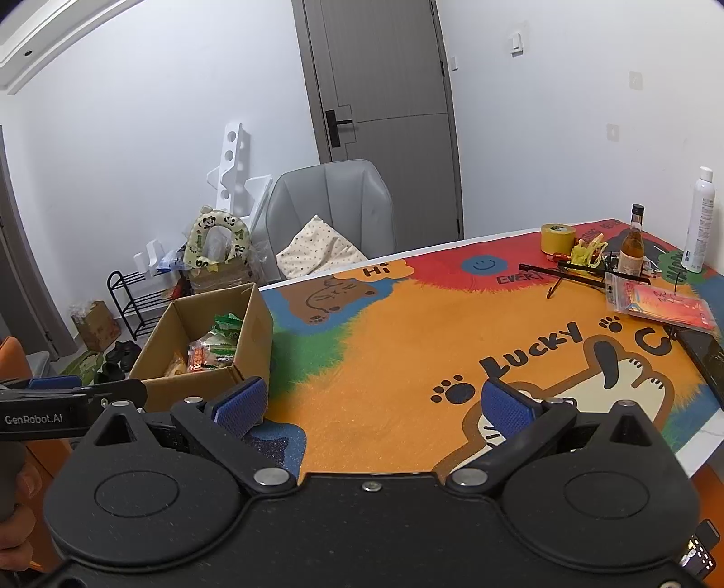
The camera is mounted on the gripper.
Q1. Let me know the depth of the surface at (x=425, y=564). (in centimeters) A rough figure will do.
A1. Roughly 4 cm from the viewpoint.

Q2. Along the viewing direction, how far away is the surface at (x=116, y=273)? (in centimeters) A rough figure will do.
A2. Approximately 196 cm.

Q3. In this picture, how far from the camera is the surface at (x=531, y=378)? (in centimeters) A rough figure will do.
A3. Approximately 38 cm.

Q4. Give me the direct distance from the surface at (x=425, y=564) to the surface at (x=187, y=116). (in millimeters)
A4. Somewhere around 2277 mm.

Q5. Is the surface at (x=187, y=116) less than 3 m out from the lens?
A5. Yep.

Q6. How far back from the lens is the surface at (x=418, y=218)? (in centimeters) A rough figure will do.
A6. I'd say 222 cm.

